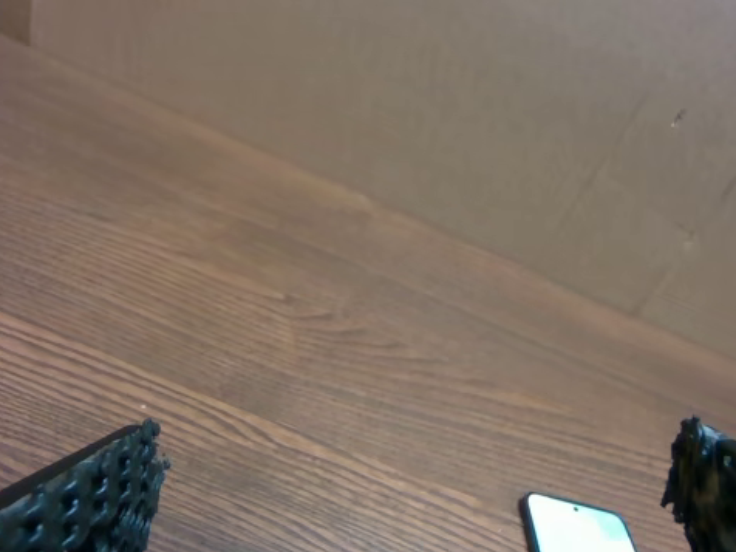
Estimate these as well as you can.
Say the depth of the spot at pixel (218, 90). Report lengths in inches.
24 inches.
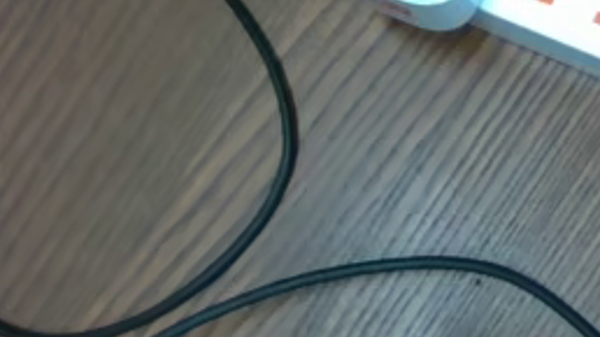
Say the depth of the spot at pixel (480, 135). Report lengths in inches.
11 inches.
